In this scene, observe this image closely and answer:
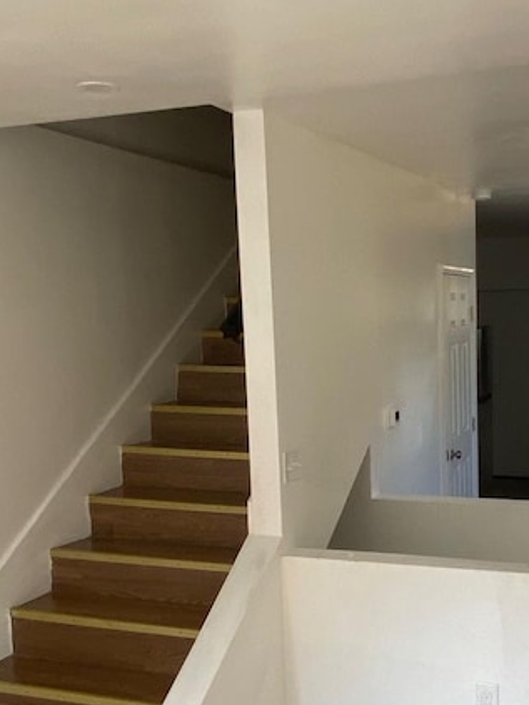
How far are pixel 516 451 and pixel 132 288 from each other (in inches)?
228

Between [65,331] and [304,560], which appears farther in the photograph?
[65,331]

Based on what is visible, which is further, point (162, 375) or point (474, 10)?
point (162, 375)

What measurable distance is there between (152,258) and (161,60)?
6.64ft

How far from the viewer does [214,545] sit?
3.77m

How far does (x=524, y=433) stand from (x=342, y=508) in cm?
560

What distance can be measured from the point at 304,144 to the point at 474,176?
160 centimetres

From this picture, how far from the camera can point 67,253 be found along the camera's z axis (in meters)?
4.06

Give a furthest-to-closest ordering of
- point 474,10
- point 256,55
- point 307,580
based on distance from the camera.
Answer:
point 307,580 → point 256,55 → point 474,10

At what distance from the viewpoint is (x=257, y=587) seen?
322 cm

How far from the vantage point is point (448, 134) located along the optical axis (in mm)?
3769

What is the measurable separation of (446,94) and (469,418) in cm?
327

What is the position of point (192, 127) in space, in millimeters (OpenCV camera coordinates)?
(-345, -1108, 4909)

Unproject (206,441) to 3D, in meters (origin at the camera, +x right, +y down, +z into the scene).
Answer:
(-0.26, 0.41, 4.33)

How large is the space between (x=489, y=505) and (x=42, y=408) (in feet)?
6.21

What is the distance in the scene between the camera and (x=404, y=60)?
259 centimetres

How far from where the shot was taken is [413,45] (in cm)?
244

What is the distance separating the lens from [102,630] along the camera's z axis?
3463 mm

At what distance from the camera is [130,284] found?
444 centimetres

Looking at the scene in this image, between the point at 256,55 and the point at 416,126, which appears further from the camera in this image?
the point at 416,126

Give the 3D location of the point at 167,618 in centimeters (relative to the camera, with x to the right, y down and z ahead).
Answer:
(-35, 96, 340)

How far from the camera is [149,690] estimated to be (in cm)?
322

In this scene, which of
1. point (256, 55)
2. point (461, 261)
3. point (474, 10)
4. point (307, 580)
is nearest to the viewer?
point (474, 10)
